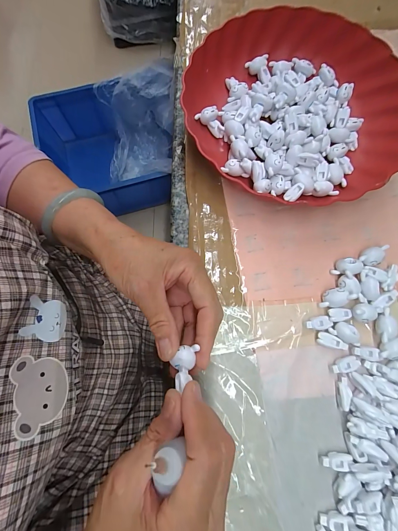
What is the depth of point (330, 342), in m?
0.254
